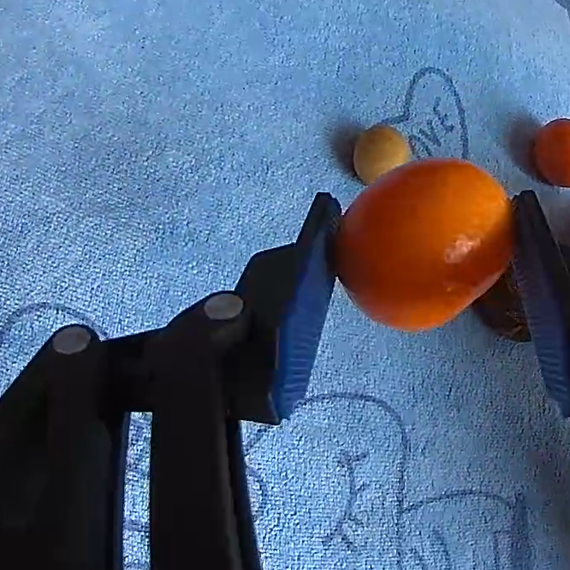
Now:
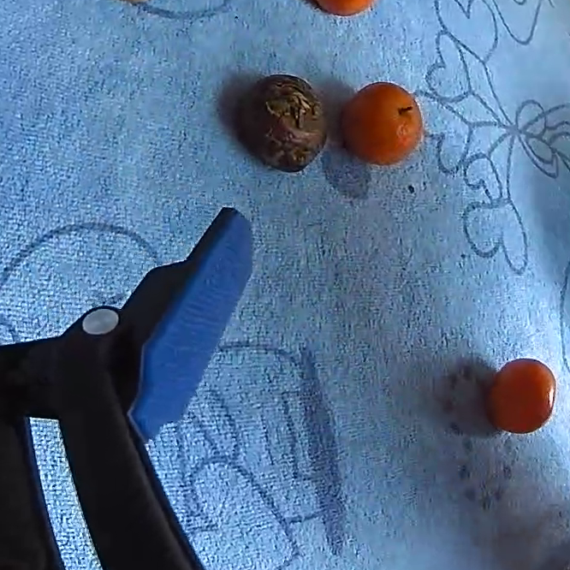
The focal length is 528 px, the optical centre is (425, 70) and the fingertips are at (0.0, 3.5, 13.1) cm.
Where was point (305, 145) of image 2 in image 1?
[540, 321]
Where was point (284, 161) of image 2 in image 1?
[519, 334]
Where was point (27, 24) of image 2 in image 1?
[279, 210]
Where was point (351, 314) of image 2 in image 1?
[562, 463]
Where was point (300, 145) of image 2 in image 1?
[536, 321]
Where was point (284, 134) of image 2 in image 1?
[522, 313]
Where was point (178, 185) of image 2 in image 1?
[423, 357]
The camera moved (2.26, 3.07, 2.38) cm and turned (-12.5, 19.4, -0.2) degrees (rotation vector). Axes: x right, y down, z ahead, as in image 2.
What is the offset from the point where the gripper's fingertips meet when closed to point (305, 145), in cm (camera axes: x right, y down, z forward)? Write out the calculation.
In image 1: (540, 321)
Lens distortion: too large to triangulate
Depth: about 20.8 cm
Right of the camera = (x - centre x) * depth / focal length = (305 - 425) * 20.8 / 528 = -4.7 cm
Down from the camera = (y - centre y) * depth / focal length = (145 - 70) * 20.8 / 528 = 3.0 cm
From the fingertips = (right, down, depth) - fingertips = (-4.7, 3.0, 20.8) - (0.0, 3.5, 13.1) = (-4.7, -0.5, 7.7) cm
Would closing now pinch that exact spot? no
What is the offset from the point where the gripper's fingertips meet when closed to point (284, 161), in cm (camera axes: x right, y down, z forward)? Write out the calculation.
In image 1: (519, 334)
Lens distortion: too large to triangulate
Depth: about 20.4 cm
Right of the camera: about -5.7 cm
Down from the camera: about 3.7 cm
From the fingertips = (right, down, depth) - fingertips = (-5.7, 3.7, 20.4) - (0.0, 3.5, 13.1) = (-5.7, 0.2, 7.3) cm
Would closing now pinch that exact spot? no
